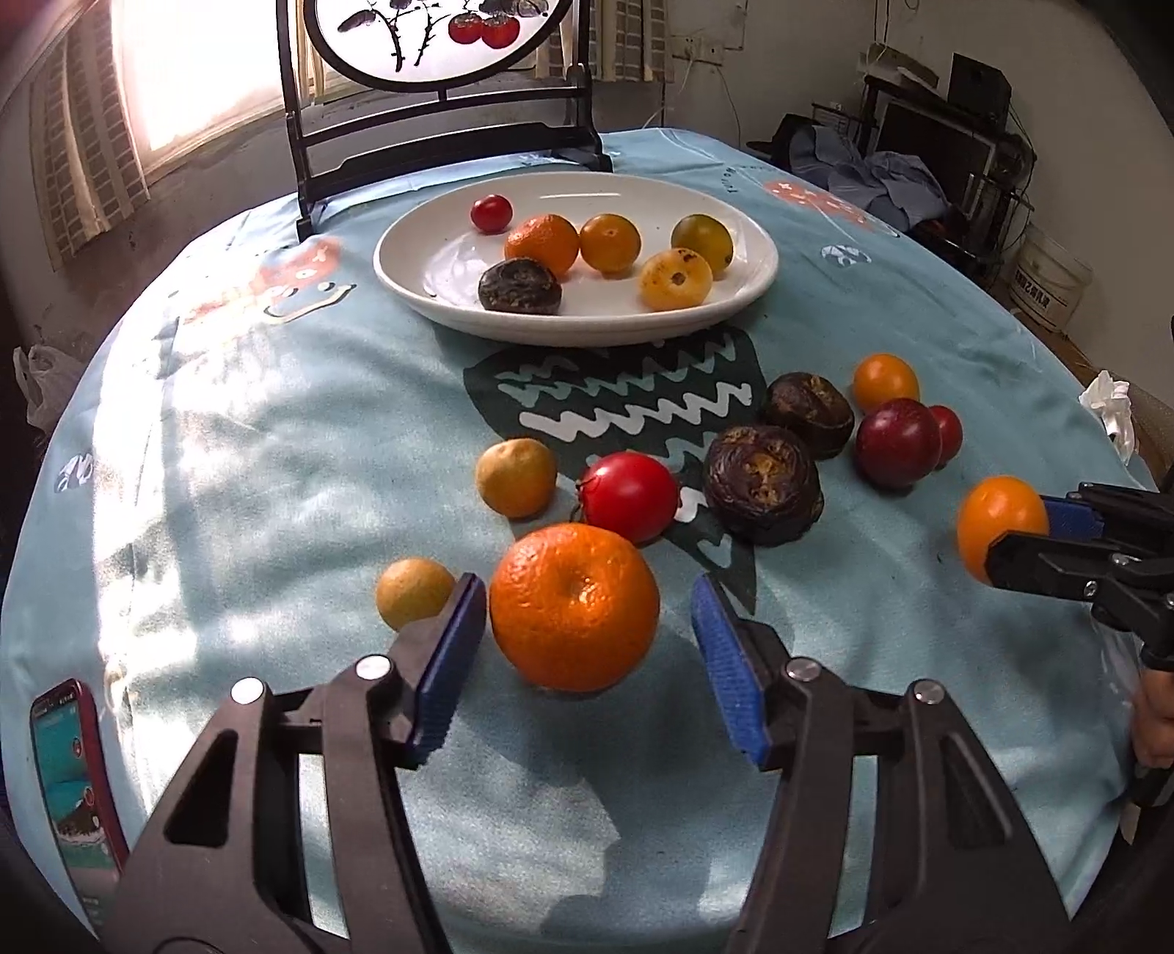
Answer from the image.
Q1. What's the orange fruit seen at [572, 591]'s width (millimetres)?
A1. 42 millimeters.

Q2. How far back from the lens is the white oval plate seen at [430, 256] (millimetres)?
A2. 275 millimeters.

